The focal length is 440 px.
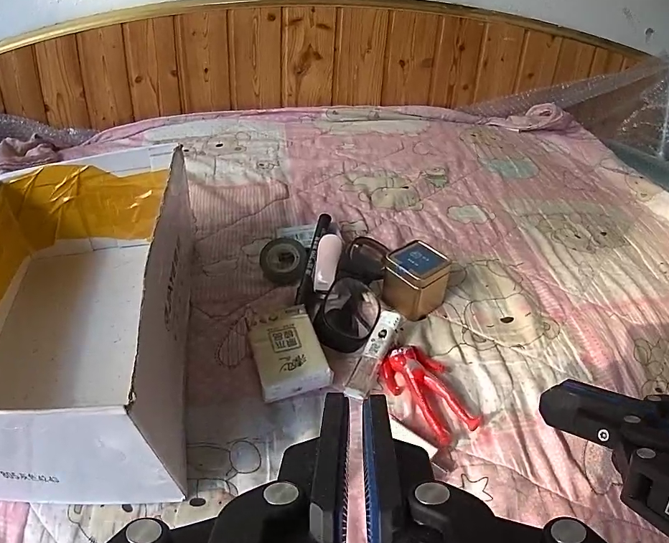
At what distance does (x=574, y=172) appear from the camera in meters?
0.683

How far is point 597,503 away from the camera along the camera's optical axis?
0.259m

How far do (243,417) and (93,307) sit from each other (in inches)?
8.18

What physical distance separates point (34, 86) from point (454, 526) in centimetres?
90.4

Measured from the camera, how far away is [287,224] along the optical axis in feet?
1.692

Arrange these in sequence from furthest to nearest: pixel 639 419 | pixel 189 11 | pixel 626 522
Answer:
pixel 189 11
pixel 626 522
pixel 639 419

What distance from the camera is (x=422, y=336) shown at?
1.273 feet

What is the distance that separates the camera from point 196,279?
1.454ft

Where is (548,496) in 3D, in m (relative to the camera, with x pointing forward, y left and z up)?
(0.270, -0.158, -0.166)

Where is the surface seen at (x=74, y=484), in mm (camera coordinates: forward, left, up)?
(231, 175, -139)

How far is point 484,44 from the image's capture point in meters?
0.727

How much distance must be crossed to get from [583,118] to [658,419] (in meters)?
0.903

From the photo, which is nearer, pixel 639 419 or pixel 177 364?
pixel 639 419

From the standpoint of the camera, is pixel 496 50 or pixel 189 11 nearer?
pixel 189 11

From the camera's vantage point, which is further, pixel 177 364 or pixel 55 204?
pixel 55 204

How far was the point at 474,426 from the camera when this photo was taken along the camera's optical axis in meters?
0.305

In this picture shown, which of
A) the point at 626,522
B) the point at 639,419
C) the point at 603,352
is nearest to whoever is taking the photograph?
the point at 639,419

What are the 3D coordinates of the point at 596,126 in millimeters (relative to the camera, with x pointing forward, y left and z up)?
(845, -593, 340)

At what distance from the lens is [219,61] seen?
2.264 ft

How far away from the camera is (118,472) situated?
0.227 m

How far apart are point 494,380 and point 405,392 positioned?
0.268 feet

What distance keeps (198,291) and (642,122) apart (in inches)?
40.43

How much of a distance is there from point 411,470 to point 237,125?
732 millimetres
